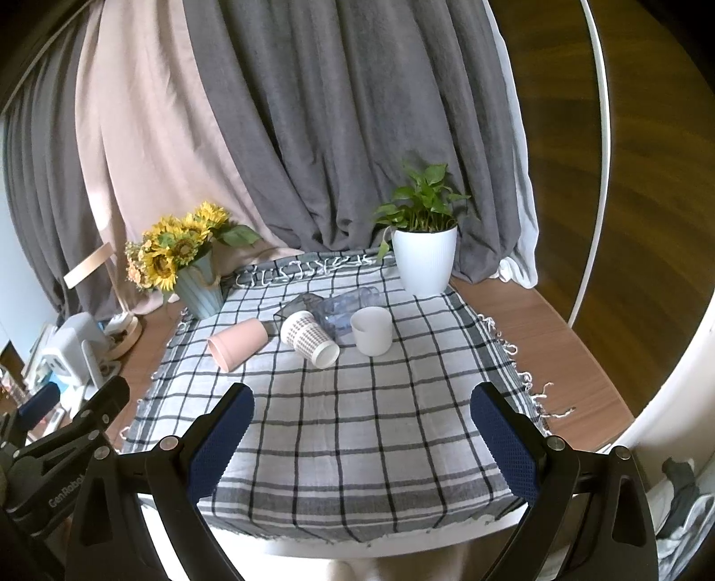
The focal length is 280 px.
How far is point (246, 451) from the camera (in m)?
0.333
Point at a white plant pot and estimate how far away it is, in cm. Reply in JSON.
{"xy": [425, 257], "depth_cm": 51.6}
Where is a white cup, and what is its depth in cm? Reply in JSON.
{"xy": [371, 323], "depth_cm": 44.0}
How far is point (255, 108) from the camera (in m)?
0.450
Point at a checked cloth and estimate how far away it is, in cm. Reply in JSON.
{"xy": [361, 448], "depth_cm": 32.6}
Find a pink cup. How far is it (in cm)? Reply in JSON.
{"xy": [232, 346], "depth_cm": 44.3}
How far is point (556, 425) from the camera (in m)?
0.294
